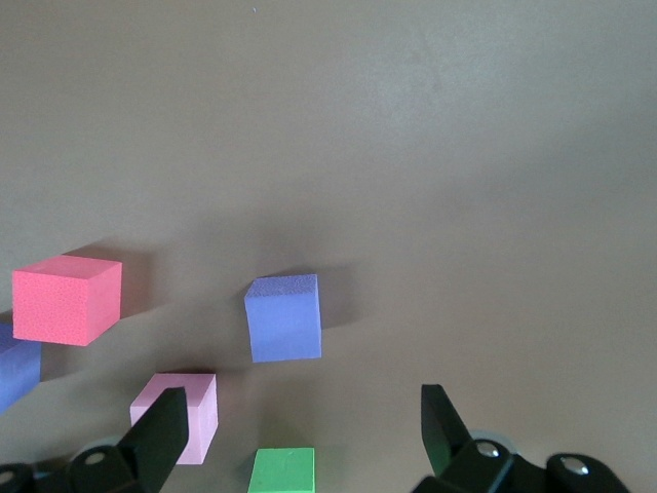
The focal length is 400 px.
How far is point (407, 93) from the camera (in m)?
0.358
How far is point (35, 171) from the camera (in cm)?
36.4
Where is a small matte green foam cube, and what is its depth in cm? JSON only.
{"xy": [281, 469], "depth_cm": 39.7}
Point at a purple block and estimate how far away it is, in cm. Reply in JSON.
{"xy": [281, 305], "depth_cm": 33.4}
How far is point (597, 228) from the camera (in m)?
0.387
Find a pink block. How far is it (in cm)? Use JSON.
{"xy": [67, 297], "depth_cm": 32.6}
